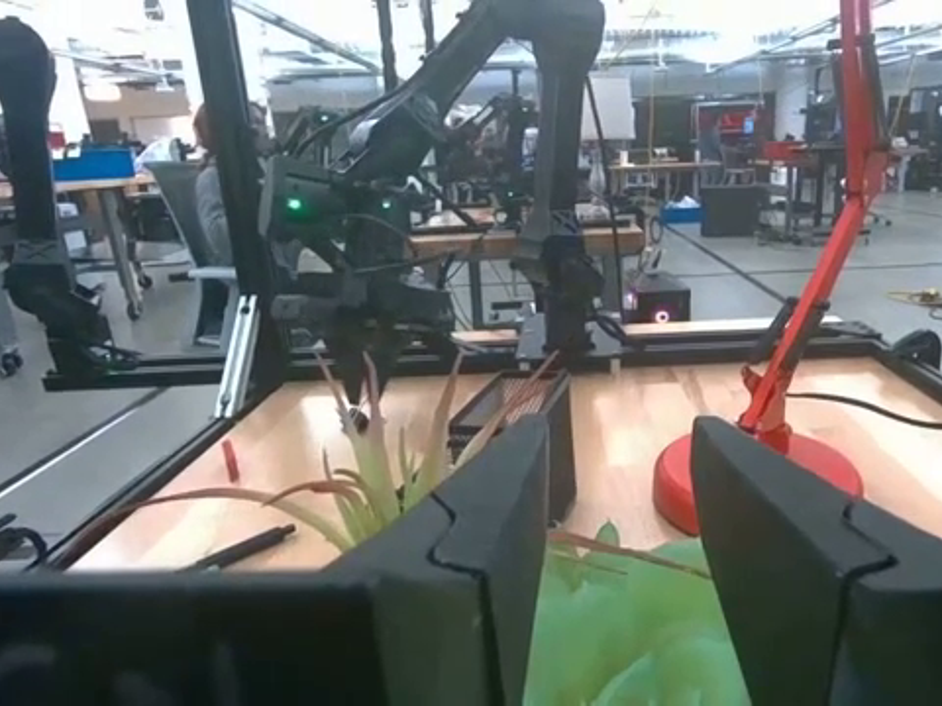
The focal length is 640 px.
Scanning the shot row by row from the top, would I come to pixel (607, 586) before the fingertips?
no

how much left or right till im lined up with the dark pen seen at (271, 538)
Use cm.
left: 21.5

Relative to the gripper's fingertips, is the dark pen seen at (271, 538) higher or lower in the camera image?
lower

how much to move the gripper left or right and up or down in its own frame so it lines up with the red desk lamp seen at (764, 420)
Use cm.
right: 13.1; down: 15.1

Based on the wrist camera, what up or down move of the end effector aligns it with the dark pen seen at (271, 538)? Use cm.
down: 22.0

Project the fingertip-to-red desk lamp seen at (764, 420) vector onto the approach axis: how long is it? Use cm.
31.4

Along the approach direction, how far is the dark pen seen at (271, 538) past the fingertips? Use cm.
27.1

